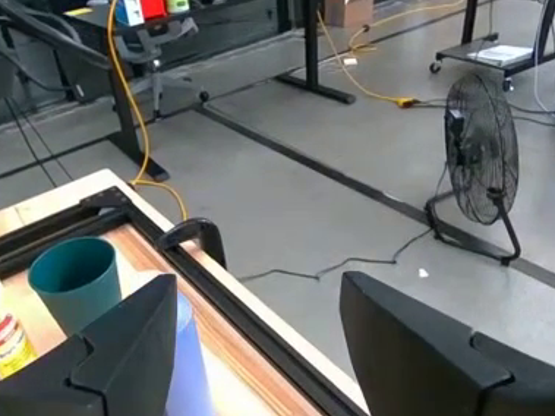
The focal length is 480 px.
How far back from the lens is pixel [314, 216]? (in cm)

212.4 cm

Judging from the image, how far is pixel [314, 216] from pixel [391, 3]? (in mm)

3862 mm

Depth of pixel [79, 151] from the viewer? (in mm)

2805 mm

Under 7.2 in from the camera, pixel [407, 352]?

yes

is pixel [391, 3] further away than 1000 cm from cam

no

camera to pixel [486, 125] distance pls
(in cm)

170.8 cm

